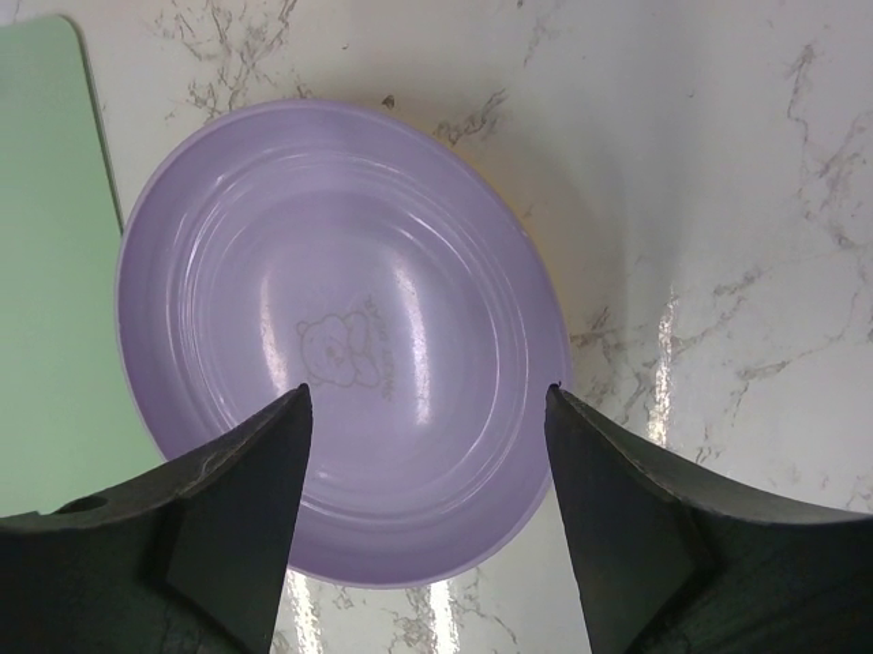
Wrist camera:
For the fingertips to be even with the lilac plate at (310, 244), the arm must advance 0.09 m.
Aligning the TCP with the lilac plate requires a shift to the left.
